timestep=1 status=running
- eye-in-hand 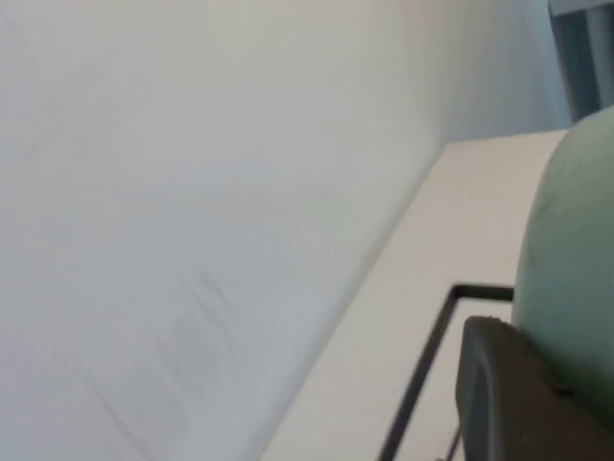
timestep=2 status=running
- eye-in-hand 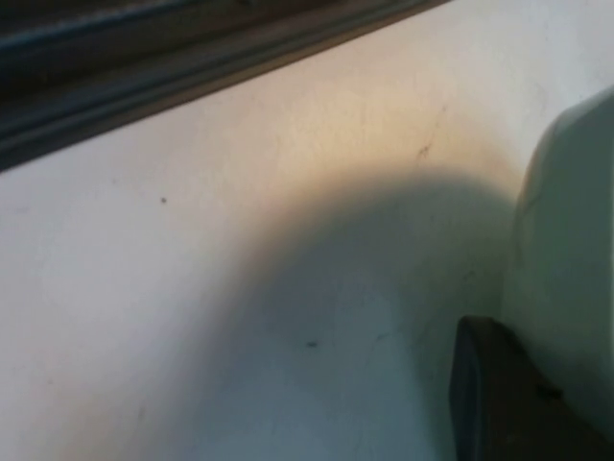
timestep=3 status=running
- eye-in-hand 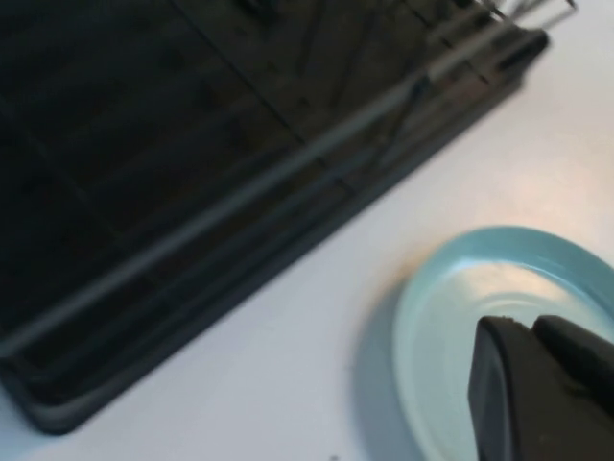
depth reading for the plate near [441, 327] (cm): 32.0
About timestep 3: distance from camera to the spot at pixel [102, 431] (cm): 26.9
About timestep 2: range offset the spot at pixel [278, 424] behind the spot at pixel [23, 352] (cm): 2.3
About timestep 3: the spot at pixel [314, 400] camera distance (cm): 29.2
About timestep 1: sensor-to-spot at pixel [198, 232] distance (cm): 43.8
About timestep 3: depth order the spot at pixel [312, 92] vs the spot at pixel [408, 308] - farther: spot at pixel [312, 92]
